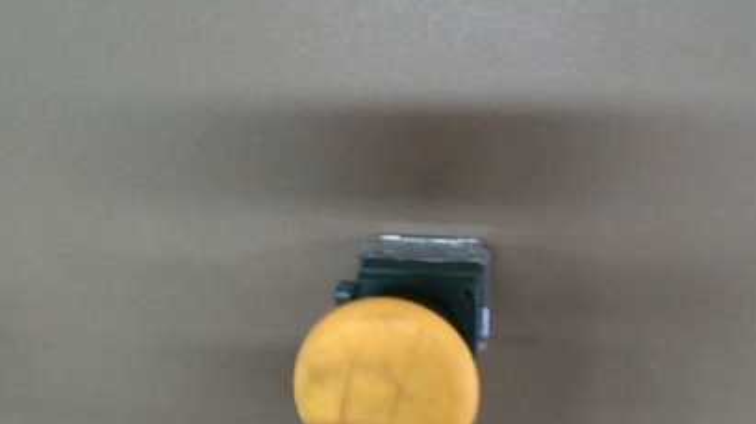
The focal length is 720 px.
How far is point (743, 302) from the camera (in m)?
0.23
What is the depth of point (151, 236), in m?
0.22
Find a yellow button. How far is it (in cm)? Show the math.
Location: (388, 386)
Endpoints: (295, 386), (478, 386)
Apparent size = 478 − 295 = 183 px
Real size ≈ 3.8 cm
Depth = focal length × real size / apparent size = 720 × 3.8 / 183 = 15.0 cm
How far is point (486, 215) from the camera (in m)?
0.22
